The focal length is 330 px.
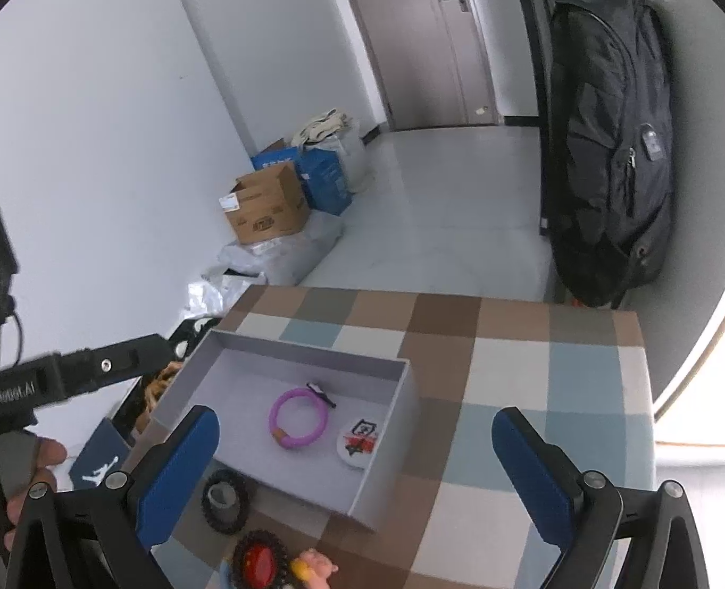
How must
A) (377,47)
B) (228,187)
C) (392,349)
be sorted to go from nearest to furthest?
(392,349) < (228,187) < (377,47)

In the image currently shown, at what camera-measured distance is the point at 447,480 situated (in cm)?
17.9

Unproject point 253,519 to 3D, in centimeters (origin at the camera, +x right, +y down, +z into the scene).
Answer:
(-7.8, 16.0, 18.5)

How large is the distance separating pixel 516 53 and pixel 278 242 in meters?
1.953

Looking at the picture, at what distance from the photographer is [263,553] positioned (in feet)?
0.494

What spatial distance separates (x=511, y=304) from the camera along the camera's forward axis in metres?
0.272

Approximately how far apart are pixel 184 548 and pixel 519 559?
237 millimetres

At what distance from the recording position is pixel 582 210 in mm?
333

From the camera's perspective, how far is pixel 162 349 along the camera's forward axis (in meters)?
0.139

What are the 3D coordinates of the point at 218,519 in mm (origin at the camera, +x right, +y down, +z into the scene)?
(-108, 167, 186)

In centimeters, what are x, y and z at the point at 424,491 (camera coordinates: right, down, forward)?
(4.0, 12.4, 17.8)

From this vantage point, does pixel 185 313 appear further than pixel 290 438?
Yes

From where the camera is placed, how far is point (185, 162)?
976 millimetres

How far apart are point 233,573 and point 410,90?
2573 millimetres

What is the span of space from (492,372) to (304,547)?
0.184 metres

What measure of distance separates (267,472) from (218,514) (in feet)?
0.180

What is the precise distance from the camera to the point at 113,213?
0.767m

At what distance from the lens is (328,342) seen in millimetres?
303

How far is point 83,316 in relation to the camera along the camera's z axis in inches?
27.75

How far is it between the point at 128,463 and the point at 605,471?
411 millimetres

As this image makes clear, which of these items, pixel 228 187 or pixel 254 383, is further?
pixel 228 187

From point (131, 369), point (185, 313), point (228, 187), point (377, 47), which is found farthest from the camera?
point (377, 47)
